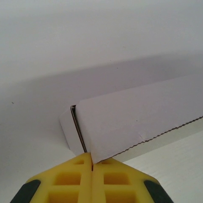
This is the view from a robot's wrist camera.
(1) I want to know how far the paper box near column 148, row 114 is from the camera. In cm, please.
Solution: Around 10.2 centimetres.
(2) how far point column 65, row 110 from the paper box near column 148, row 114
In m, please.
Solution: 0.110 metres or so.
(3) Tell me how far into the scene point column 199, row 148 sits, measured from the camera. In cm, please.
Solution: 23.4 centimetres, roughly.
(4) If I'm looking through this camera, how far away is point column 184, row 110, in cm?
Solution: It's 11.1 centimetres away.
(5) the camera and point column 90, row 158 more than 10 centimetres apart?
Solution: No.
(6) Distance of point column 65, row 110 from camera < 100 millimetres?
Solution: No.
